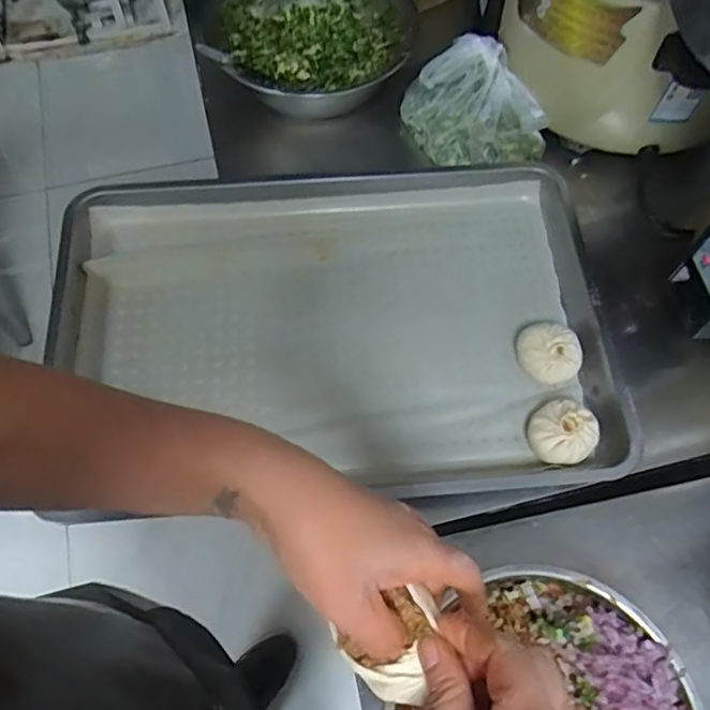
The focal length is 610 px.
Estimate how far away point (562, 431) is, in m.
0.60
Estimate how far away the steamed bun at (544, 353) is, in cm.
66.4
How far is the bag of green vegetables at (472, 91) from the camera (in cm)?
78.0
